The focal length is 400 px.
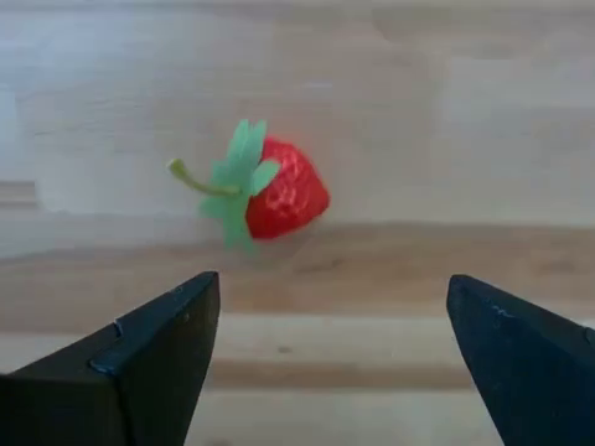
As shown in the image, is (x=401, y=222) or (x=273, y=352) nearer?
(x=401, y=222)

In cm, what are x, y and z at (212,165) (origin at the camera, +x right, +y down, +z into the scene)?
(-2.9, -2.0, 13.7)

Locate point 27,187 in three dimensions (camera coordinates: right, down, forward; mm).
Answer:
(-94, -12, 138)

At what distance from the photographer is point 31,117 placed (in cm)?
12.8

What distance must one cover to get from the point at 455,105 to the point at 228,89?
0.073 metres

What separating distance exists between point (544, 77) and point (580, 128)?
24mm

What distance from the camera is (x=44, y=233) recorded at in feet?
0.480

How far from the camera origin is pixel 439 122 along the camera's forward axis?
13.3 cm

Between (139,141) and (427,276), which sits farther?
(427,276)

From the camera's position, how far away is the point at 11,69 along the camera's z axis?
4.79 inches

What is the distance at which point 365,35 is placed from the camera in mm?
121

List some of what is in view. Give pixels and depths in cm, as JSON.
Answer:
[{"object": "red toy strawberry", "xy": [283, 197], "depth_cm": 11.1}]

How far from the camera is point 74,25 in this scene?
11.7 cm

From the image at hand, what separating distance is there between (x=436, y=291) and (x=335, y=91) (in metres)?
0.091

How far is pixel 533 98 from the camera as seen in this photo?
0.429ft

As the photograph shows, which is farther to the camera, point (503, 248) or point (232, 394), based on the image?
point (232, 394)

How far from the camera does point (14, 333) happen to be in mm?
166

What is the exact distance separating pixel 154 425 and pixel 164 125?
0.092 m
